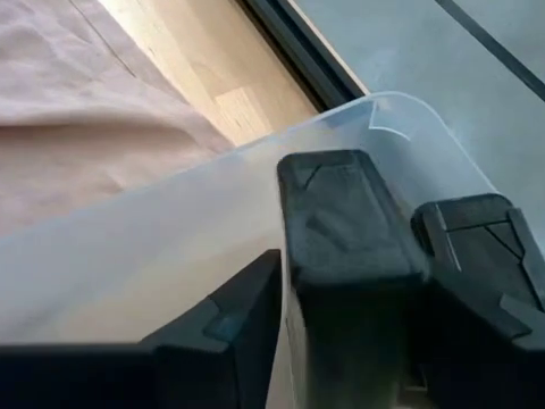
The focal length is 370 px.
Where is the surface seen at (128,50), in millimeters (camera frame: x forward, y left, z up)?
(242, 91, 98)

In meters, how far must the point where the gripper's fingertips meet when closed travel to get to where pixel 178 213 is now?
0.105

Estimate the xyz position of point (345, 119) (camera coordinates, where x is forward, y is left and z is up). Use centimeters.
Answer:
(19.9, -4.0, 4.6)

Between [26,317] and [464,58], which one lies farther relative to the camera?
[464,58]

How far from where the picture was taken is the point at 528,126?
49.93 inches

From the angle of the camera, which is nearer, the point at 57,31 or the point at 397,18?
the point at 57,31

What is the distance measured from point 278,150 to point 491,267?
5.04 inches

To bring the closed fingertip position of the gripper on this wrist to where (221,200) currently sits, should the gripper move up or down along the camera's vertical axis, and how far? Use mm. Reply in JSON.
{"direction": "up", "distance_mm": 21}

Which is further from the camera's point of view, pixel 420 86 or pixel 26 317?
pixel 420 86

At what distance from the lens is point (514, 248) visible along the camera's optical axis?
0.314ft

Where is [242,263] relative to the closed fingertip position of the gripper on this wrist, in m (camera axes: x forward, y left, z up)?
(0.071, 0.034, -0.010)

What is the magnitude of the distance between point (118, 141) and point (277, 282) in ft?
0.498

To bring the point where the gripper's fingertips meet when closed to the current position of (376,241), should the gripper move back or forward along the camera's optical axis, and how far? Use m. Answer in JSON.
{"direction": "back", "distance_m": 0.022}

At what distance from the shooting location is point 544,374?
0.160 ft

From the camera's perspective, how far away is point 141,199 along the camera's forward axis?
0.622 ft

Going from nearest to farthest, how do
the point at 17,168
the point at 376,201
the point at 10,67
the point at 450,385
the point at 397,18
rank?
the point at 450,385 < the point at 376,201 < the point at 17,168 < the point at 10,67 < the point at 397,18

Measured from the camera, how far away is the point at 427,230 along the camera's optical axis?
9.9cm

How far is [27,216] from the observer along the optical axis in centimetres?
19.0

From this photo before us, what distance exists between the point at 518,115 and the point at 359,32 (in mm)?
694

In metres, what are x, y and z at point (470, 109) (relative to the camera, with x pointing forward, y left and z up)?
(1.302, -0.734, 0.351)

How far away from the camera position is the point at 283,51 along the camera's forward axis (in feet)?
0.778

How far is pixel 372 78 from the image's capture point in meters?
1.358

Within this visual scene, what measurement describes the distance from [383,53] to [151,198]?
1.451 m

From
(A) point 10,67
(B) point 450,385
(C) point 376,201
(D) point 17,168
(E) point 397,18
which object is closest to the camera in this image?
(B) point 450,385

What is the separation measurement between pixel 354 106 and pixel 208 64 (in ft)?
0.332

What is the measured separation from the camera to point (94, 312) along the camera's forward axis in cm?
17.0

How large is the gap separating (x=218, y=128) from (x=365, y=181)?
0.130 m
